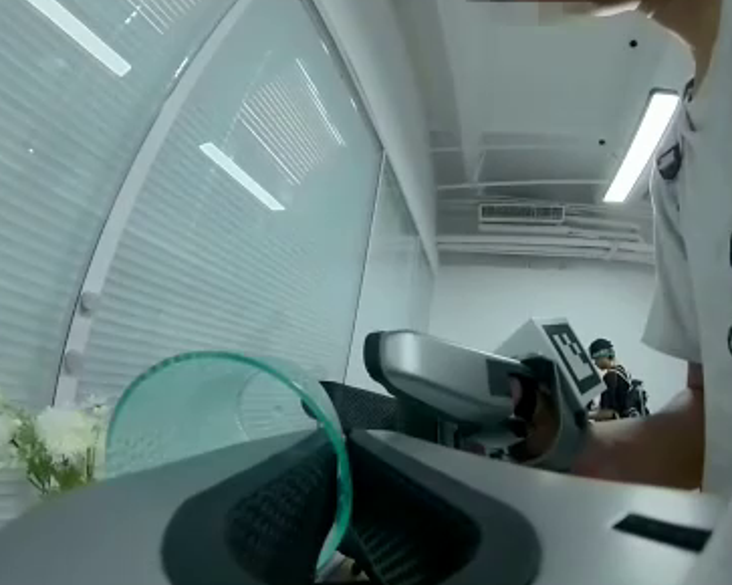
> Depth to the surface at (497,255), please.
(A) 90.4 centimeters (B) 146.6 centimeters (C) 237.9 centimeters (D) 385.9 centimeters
(D) 385.9 centimeters
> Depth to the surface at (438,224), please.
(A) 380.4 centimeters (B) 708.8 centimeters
(A) 380.4 centimeters
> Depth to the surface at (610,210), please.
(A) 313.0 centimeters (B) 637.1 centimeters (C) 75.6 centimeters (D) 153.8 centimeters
(A) 313.0 centimeters
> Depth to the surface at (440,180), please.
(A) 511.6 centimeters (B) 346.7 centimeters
(B) 346.7 centimeters
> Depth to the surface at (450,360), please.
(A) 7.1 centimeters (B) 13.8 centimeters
(B) 13.8 centimeters
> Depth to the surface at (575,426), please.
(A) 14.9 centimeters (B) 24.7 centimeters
(A) 14.9 centimeters
